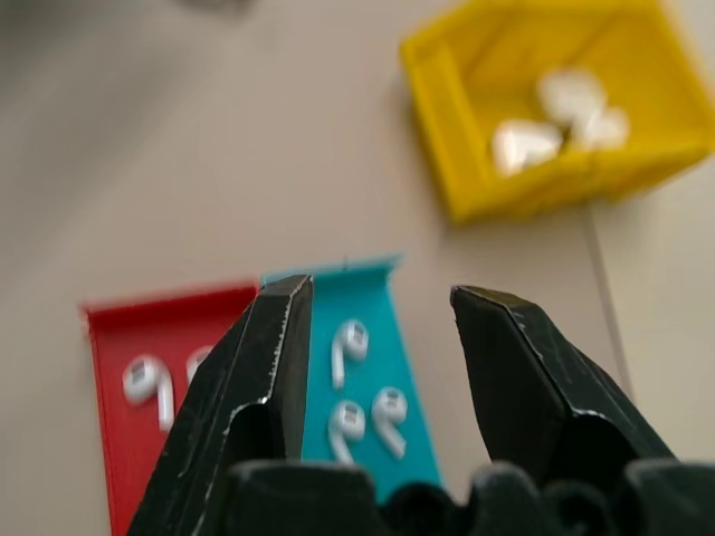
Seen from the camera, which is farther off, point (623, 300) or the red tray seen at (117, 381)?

Measured from the camera, the farther of point (623, 300) and the red tray seen at (117, 381) is point (623, 300).

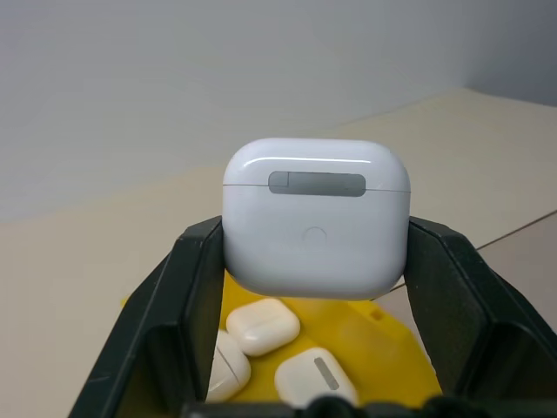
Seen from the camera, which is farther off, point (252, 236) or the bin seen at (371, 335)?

Measured from the camera, the farther of point (252, 236) and the bin seen at (371, 335) is the bin seen at (371, 335).

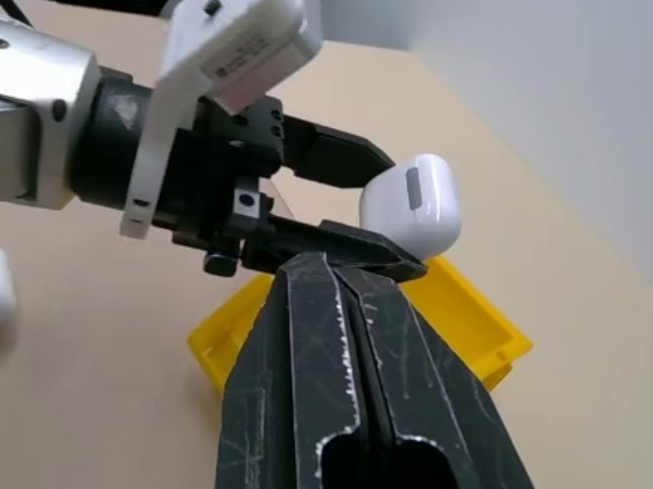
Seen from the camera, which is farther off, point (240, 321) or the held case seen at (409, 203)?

Measured from the camera, the farther of point (240, 321) and the held case seen at (409, 203) is point (240, 321).

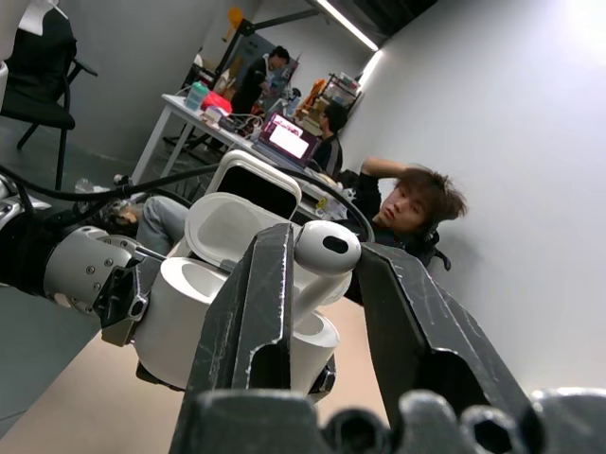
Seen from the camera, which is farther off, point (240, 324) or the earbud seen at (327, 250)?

Measured from the camera, the farther of point (240, 324) and the earbud seen at (327, 250) is the earbud seen at (327, 250).

